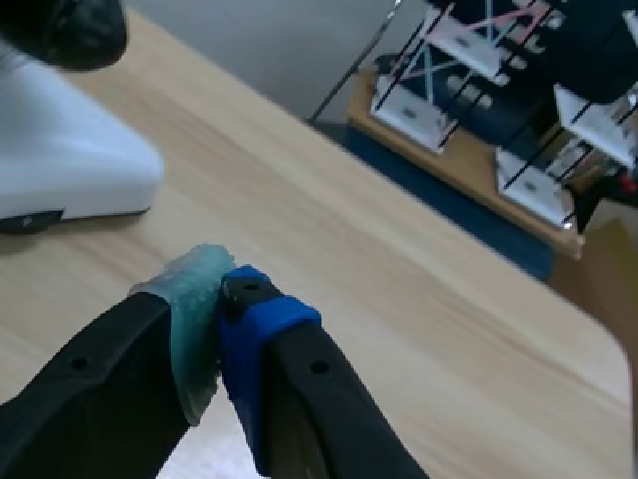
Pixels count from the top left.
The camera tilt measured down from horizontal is 41 deg.
